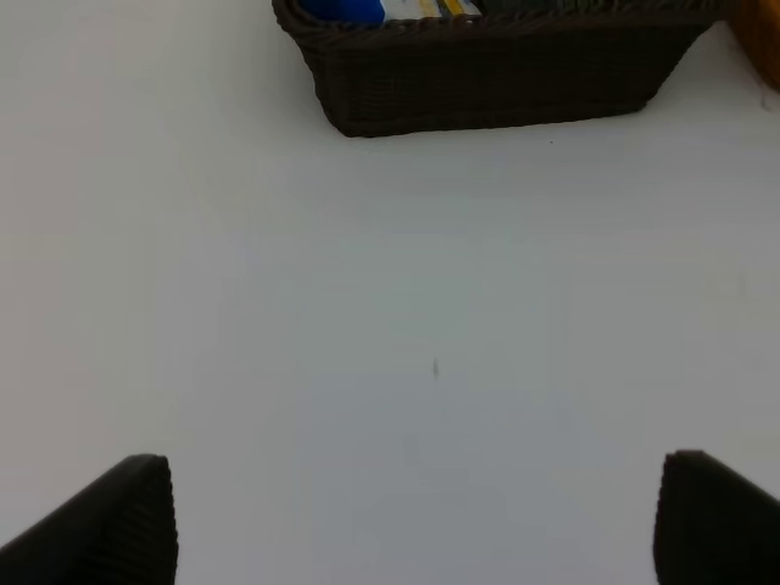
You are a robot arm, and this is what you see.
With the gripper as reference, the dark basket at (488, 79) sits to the right.
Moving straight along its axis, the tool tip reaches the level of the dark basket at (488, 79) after 397 millimeters.
